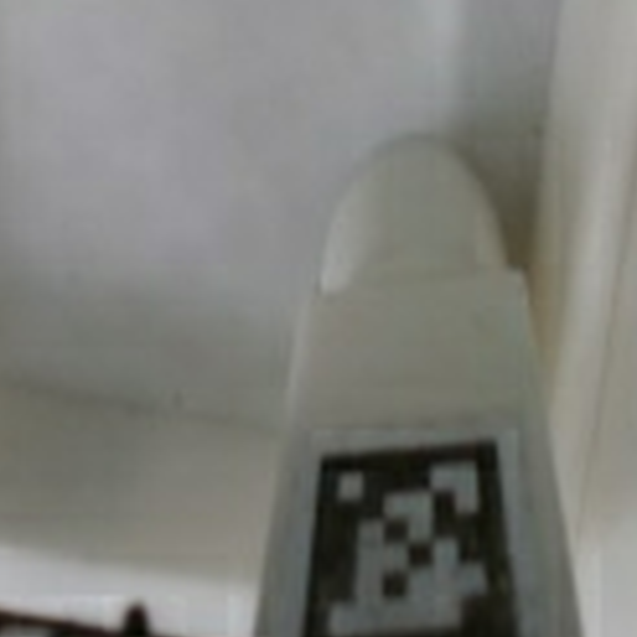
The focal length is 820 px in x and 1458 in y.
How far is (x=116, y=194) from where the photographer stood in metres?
0.139

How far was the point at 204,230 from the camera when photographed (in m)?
0.140

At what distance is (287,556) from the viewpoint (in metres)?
0.082

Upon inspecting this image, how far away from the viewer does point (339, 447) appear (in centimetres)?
9.0

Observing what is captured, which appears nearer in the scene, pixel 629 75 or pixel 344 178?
pixel 629 75

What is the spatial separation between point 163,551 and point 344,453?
5.2 centimetres

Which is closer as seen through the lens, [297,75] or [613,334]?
[613,334]

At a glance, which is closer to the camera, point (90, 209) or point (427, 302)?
point (427, 302)

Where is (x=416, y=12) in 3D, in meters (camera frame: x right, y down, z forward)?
(0.015, -0.027, 0.127)

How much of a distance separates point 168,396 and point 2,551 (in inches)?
1.17

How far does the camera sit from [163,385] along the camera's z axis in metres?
0.147

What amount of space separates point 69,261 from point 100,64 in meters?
0.021

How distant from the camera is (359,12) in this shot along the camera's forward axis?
0.128 metres

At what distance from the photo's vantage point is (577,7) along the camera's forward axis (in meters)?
0.114

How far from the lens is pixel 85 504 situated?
5.36 inches

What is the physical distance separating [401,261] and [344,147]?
0.069 ft

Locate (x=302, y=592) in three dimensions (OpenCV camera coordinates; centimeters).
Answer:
(-0.1, 1.5, 7.9)

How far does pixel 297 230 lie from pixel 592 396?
0.051 meters

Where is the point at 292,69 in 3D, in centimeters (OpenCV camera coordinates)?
(-0.4, -2.3, 13.2)

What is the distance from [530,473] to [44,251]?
3.58 inches

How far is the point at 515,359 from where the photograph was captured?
9.6cm
